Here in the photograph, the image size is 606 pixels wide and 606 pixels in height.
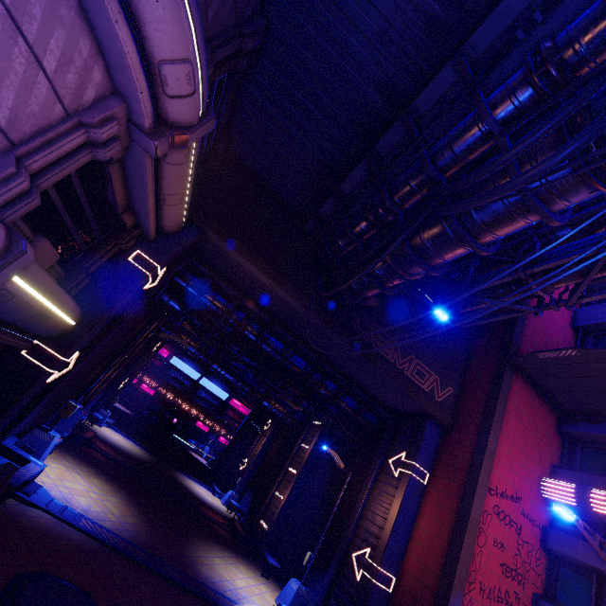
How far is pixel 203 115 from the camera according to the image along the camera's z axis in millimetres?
6695

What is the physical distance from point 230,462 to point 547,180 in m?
36.6

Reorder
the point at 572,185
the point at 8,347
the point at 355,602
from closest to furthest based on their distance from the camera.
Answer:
the point at 572,185 → the point at 8,347 → the point at 355,602

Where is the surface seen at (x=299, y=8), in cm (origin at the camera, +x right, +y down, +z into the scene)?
(-8, -722, 744)

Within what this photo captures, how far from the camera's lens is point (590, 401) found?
40.7 ft

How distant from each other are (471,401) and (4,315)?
52.5 ft

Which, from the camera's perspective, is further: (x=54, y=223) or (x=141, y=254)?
(x=141, y=254)

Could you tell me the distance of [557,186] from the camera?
18.3 feet

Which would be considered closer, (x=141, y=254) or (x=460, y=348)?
(x=141, y=254)

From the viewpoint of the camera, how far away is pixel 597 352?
10438mm

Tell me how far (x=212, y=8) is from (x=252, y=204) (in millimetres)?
6313

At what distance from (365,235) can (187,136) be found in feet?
20.0

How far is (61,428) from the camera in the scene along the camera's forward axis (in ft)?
37.7

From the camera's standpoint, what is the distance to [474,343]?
15.7m

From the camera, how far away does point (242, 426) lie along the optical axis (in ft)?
125

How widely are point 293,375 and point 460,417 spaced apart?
812 cm

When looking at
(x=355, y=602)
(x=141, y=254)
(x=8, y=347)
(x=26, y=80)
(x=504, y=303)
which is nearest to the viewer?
(x=504, y=303)

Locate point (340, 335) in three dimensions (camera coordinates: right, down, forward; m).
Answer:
(1.51, 1.32, 12.21)

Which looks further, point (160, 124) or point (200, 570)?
point (200, 570)

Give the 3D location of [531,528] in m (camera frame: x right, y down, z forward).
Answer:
(8.68, 8.58, 11.51)

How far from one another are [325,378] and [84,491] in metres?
10.7

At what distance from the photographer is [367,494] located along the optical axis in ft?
44.7

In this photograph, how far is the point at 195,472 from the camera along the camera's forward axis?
2912 centimetres
